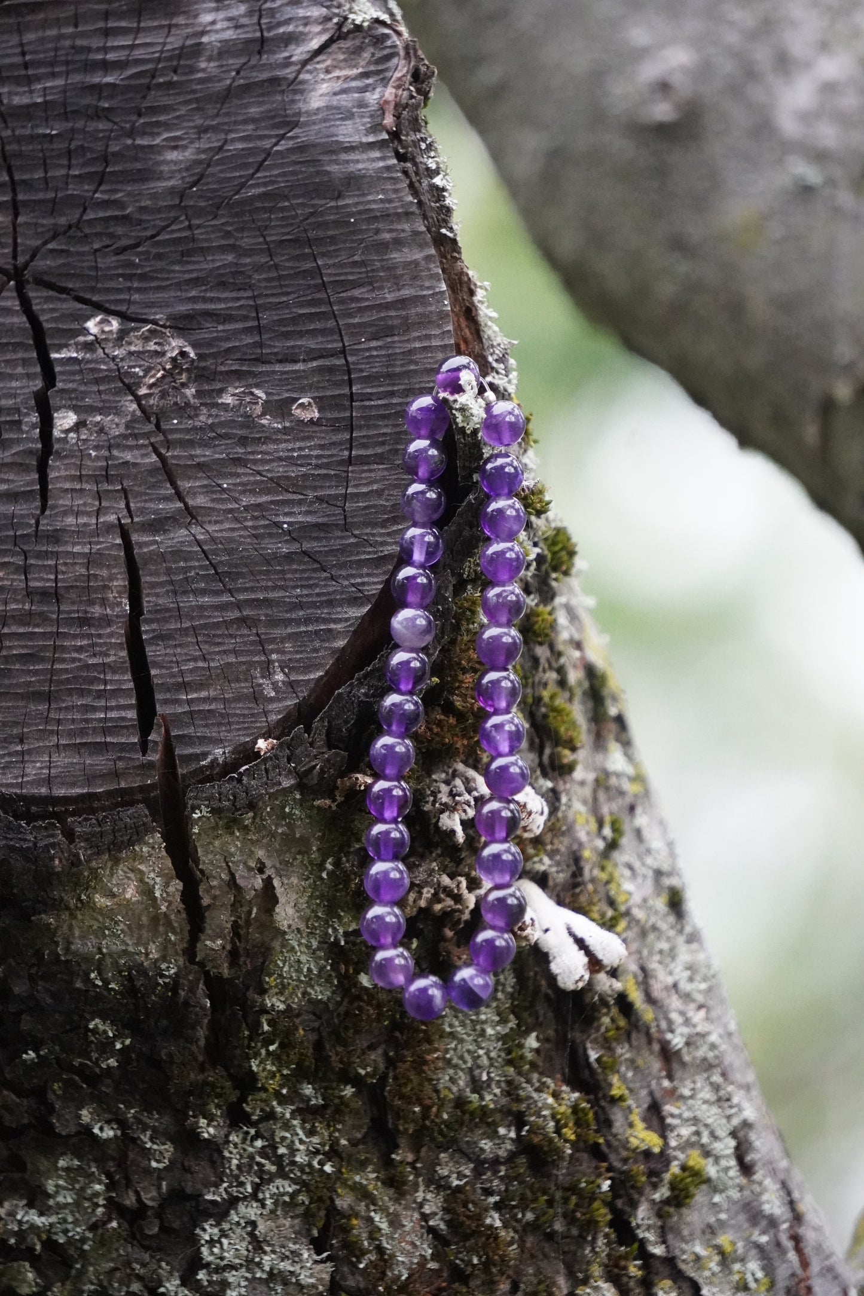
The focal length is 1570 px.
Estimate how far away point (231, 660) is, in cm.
21.5
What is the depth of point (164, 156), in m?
0.222
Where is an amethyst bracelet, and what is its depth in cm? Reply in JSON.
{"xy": [412, 709], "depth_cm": 21.5}
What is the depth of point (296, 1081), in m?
0.224
